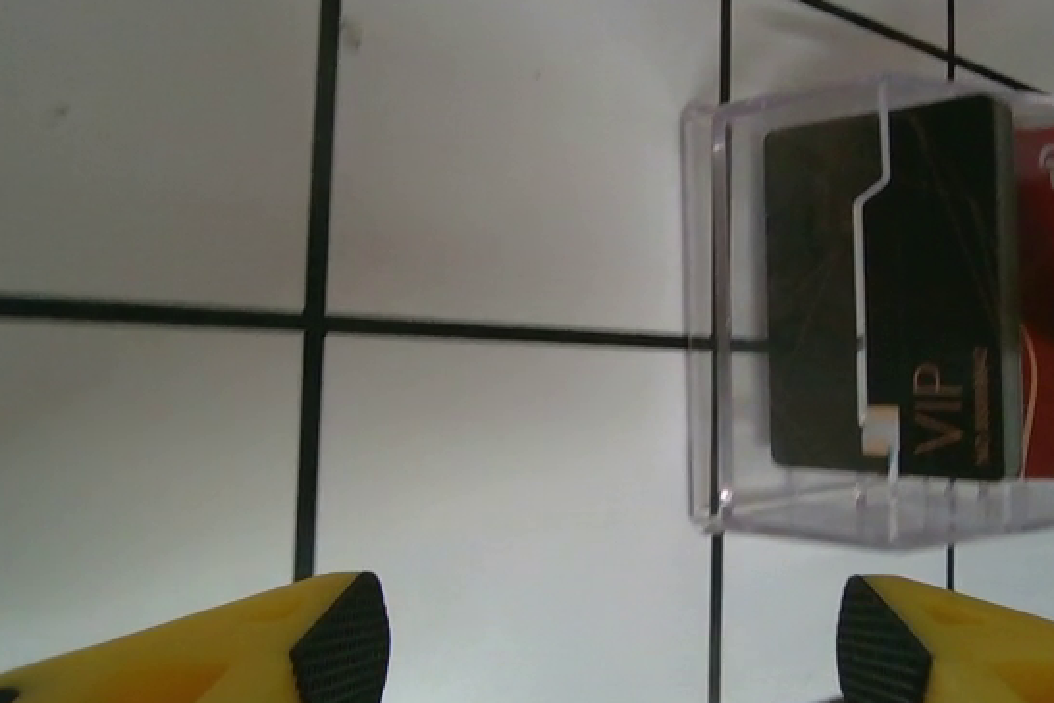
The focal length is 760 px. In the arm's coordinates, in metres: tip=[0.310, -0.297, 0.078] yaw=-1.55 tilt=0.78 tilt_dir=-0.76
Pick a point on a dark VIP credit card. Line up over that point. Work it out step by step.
Dark VIP credit card: at (937, 332)
Going straight down, the gripper lands at: (412, 522)
Gap right in the image ≈ 0.104 m
Gap up in the image ≈ 0.039 m
Image right, in the arm's axes = (cos(yaw), sin(yaw)) = (cos(-1.55), sin(-1.55)) = (0.021, -1.000)
Image up, in the arm's axes = (-sin(yaw), cos(yaw)) = (1.000, 0.021)
Move = gap right · image right + gap up · image up = 0.104 · (0.021, -1.000) + 0.039 · (1.000, 0.021) = (0.041, -0.103) m
Goal = tip + move = (0.310, -0.297) + (0.041, -0.103) = (0.351, -0.400) m
Distance to move = √(0.041² + (-0.103)²) = 0.111 m
Lined up before the move (within 0.02 m)? 0.111 ≥ 0.02, so no
